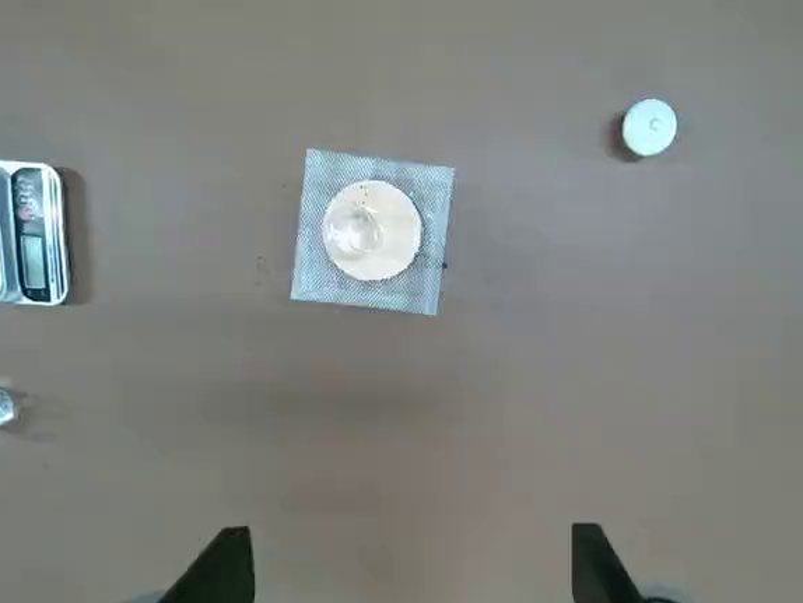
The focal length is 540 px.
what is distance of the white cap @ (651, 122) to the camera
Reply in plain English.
About 521mm from the camera.
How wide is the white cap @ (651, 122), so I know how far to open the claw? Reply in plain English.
Somewhere near 50mm.
